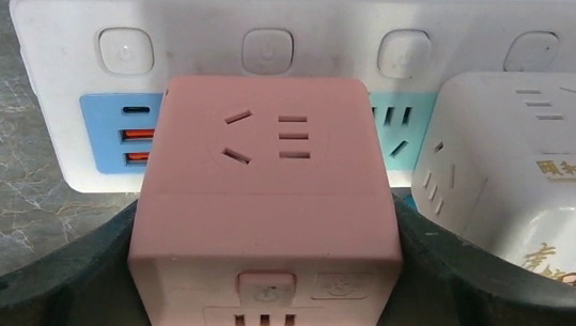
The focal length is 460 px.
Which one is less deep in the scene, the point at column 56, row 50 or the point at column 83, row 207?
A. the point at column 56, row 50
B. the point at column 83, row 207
A. the point at column 56, row 50
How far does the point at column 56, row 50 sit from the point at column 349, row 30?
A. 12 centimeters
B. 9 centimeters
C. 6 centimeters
B. 9 centimeters
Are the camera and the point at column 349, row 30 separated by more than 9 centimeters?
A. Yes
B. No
A. Yes
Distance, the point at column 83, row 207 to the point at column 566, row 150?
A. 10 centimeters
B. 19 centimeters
B. 19 centimeters
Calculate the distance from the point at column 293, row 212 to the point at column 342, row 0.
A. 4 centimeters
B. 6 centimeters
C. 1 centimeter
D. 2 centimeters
B. 6 centimeters
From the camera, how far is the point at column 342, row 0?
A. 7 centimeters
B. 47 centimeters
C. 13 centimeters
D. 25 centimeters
C. 13 centimeters
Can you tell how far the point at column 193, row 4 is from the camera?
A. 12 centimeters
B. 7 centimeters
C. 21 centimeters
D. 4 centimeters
A. 12 centimeters
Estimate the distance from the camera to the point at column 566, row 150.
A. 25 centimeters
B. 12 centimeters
B. 12 centimeters
